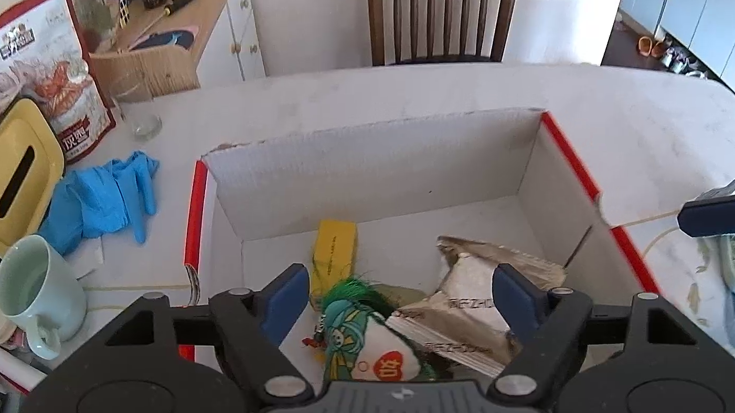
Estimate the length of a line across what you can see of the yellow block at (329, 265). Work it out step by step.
Actual size ~ 3.2 cm
Edge pixels: (312, 263), (352, 268)
Apparent size = sqrt((352 - 312)**2 + (268 - 263)**2) = 40 px
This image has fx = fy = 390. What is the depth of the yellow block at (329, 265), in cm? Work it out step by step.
Depth = focal length * actual size / apparent size = 390 * 3.2 / 40 = 31.2 cm
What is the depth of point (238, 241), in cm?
33.3
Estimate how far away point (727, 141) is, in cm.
47.7
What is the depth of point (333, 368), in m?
0.23
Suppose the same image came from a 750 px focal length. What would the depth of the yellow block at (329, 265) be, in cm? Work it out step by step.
Depth = focal length * actual size / apparent size = 750 * 3.2 / 40 = 60.0 cm
